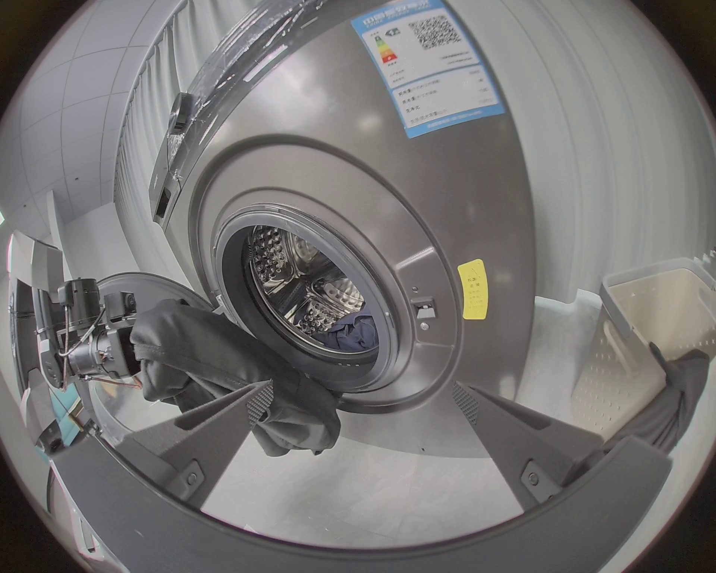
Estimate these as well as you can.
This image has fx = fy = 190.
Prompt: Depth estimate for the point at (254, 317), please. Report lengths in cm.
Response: 36.9

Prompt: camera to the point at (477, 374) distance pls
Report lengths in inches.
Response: 7.3

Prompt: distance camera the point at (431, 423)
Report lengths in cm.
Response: 27.4

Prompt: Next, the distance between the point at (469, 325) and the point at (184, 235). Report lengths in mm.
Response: 456

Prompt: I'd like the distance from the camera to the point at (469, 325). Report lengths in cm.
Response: 16.1

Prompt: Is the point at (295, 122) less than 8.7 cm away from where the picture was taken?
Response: No.

